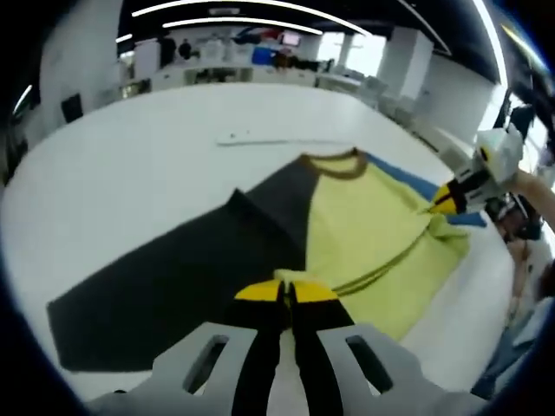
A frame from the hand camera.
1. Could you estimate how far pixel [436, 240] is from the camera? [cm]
20.0
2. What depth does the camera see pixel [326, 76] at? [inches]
78.6
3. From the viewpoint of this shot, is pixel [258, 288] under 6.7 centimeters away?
no
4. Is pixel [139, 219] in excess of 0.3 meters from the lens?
no
